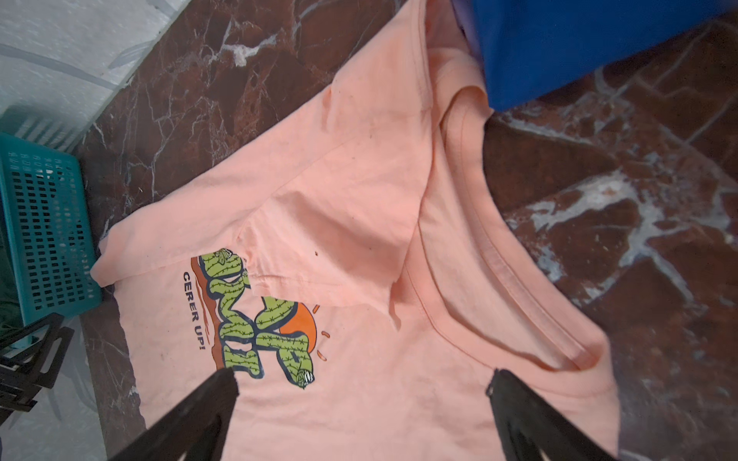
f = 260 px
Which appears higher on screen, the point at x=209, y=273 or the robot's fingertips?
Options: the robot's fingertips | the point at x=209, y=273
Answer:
the point at x=209, y=273
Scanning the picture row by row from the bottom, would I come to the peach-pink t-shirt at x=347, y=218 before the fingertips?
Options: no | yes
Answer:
no
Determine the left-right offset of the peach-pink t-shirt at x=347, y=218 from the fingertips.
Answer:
Left: 0.9 cm.
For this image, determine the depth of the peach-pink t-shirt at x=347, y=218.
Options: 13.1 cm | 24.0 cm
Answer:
24.0 cm
